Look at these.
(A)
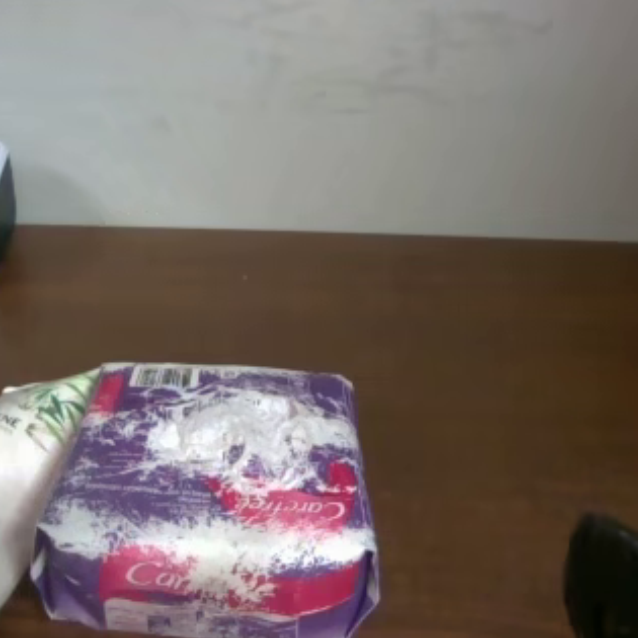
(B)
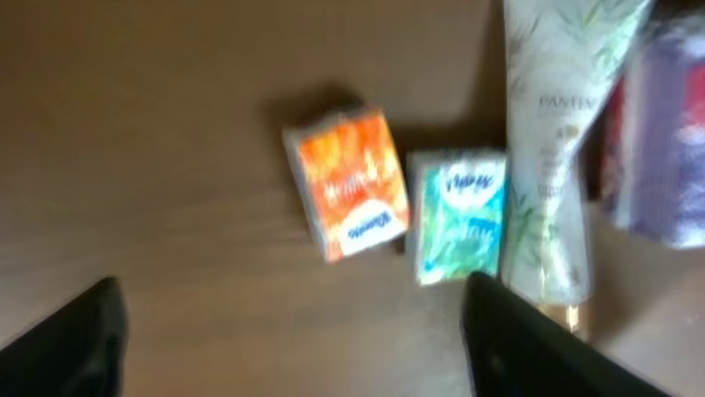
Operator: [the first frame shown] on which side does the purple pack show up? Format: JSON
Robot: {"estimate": "left"}
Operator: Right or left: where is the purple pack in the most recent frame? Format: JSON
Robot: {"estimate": "right"}
